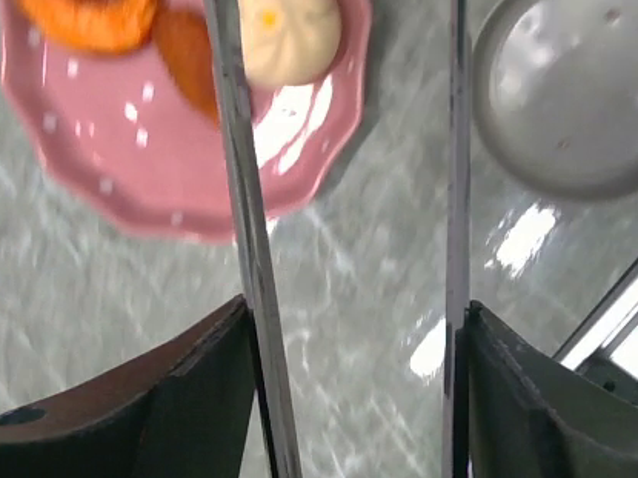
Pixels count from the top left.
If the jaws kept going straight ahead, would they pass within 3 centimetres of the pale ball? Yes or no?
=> No
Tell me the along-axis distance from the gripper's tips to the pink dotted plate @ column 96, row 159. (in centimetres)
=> Approximately 15.9 centimetres.
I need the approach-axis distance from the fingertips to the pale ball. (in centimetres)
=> I'd say 16.7 centimetres.
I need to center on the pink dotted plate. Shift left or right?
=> It's left for the pink dotted plate.
